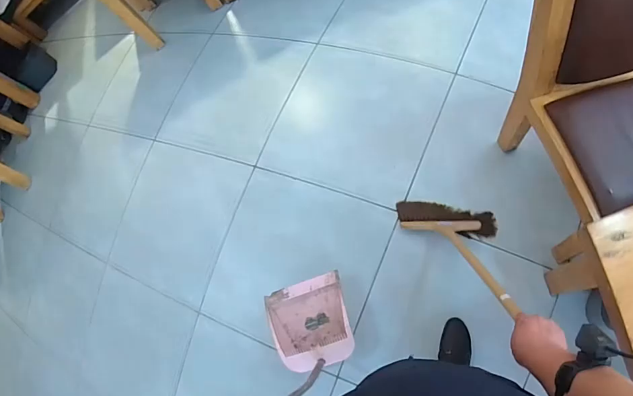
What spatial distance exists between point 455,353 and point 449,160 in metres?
0.680

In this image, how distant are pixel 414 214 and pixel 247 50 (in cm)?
111.8

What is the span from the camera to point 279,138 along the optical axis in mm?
1652

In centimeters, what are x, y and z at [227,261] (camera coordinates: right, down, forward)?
(-34.5, 23.3, 156.3)

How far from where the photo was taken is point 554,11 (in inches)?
26.33

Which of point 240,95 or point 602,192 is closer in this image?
point 602,192

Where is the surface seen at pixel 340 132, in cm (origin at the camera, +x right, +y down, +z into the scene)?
(8.6, -25.1, 157.7)

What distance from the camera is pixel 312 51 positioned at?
173.4 centimetres

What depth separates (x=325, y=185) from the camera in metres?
1.526

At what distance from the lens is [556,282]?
3.764ft

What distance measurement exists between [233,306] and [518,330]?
46.25 inches

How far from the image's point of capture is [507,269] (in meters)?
1.249

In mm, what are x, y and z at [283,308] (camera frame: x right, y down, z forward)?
(-109, 347, 1283)

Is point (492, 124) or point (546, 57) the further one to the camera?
point (492, 124)

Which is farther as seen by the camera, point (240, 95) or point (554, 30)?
point (240, 95)

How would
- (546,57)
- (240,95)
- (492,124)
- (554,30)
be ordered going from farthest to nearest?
1. (240,95)
2. (492,124)
3. (546,57)
4. (554,30)

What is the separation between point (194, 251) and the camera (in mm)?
1624

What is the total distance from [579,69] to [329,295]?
973mm

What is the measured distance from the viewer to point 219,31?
6.434 ft

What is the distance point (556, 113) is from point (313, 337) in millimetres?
979

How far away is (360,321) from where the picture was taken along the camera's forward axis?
1357 millimetres

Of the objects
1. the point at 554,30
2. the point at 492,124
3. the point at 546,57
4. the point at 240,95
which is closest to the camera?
the point at 554,30

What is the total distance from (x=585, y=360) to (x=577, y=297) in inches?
39.98
